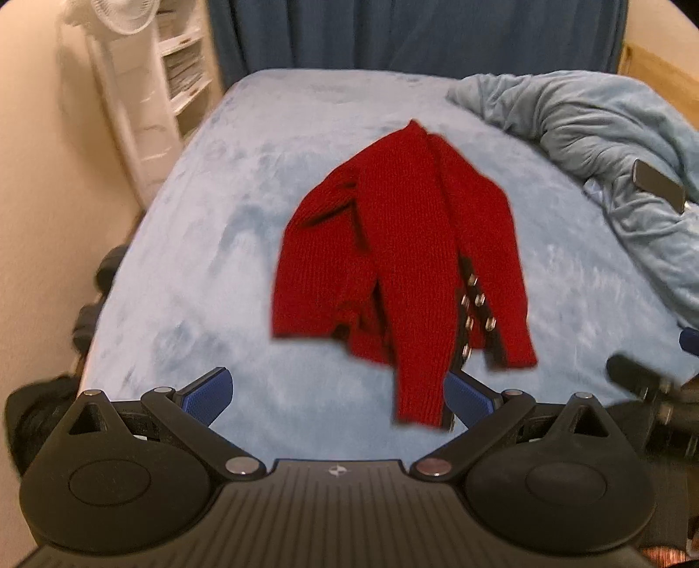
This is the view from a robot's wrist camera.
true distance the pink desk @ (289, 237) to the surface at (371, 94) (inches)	can't see any pink desk
bed (x, y)	(209, 244)
farthest of the surface at (278, 425) and the surface at (240, 349)	surface at (240, 349)
d(the surface at (382, 57), the surface at (292, 114)) (inches)	28
the dark blue curtain @ (415, 34) depth estimate (inches)	41
the red knit cardigan @ (393, 244)/the surface at (158, 205) closer to camera	red knit cardigan @ (393, 244)
